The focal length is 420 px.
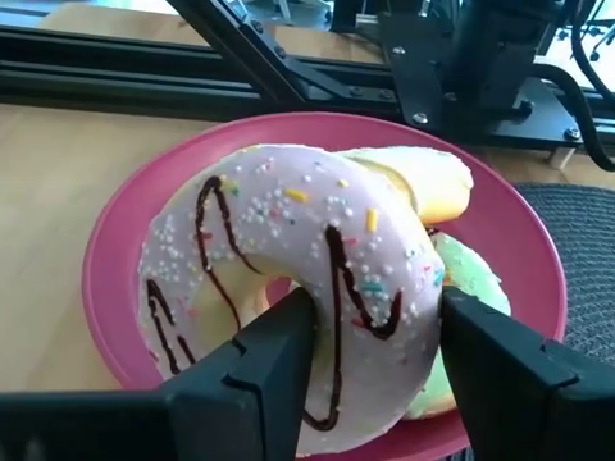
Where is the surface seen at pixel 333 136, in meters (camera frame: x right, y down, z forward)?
(0.016, -0.055, 0.245)

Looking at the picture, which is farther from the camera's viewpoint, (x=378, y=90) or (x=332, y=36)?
(x=332, y=36)

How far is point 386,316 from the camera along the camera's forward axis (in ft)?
0.295

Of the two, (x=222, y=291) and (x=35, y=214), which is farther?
(x=35, y=214)

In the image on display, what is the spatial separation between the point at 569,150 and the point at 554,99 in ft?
0.148

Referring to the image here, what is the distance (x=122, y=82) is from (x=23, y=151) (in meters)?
0.071

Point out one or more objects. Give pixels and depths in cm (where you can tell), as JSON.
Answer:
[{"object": "big pale-iced donut", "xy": [288, 277]}, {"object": "pink plate", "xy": [115, 256], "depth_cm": 17.4}, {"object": "yellow mini donut", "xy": [428, 186], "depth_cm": 16.3}, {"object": "green mini donut", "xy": [468, 282]}]

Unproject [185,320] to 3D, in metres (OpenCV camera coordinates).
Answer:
(-0.032, 0.024, 0.112)

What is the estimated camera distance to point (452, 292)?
0.323 feet

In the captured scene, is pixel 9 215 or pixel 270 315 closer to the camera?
pixel 270 315

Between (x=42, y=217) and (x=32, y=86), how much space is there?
0.359ft

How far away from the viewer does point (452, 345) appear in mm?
91

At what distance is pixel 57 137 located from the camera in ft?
0.832

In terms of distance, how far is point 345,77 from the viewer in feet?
1.010

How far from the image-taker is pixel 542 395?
5.7 cm

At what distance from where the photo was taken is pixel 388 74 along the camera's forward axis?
1.015 ft

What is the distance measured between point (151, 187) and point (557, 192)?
0.778 ft

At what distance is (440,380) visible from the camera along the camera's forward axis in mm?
133
